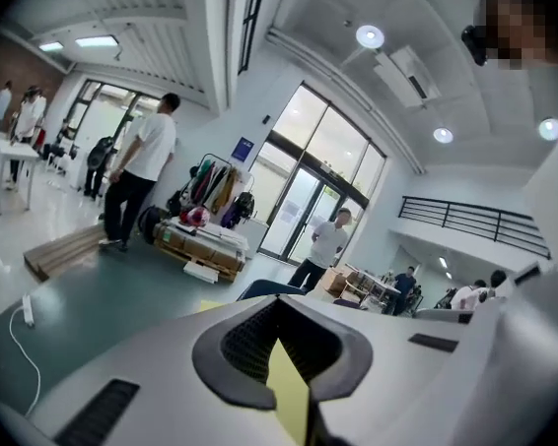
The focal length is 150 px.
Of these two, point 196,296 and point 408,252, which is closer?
point 196,296

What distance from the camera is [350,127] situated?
374.1 centimetres

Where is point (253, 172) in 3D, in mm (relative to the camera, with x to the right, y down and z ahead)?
(-564, -1141, 3252)

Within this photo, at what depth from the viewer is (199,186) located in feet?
7.328

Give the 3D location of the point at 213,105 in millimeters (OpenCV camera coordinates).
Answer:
(-1203, -2199, 2223)

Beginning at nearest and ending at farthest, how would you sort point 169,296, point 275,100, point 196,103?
point 169,296, point 196,103, point 275,100

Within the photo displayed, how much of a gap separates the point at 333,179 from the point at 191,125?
3603mm

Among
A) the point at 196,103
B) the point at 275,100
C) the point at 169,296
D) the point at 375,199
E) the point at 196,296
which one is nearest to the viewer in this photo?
the point at 169,296

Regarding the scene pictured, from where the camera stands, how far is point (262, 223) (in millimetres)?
3047

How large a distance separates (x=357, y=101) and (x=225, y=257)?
4728mm

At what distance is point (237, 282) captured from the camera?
195.7 cm

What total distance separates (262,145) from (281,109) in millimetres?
1002

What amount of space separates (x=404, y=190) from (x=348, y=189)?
2.536 metres

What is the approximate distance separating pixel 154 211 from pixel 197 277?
3.635 ft

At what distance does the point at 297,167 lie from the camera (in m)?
3.495

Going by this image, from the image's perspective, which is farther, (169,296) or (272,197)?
(272,197)

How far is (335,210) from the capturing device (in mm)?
4040

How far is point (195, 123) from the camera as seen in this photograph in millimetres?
2444

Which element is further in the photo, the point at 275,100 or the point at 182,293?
the point at 275,100

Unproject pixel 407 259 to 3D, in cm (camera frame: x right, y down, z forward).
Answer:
(511.6, 143.6, 482.9)

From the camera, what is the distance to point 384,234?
442.7 centimetres

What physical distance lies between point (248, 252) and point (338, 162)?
3.298 m

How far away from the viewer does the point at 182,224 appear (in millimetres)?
1787
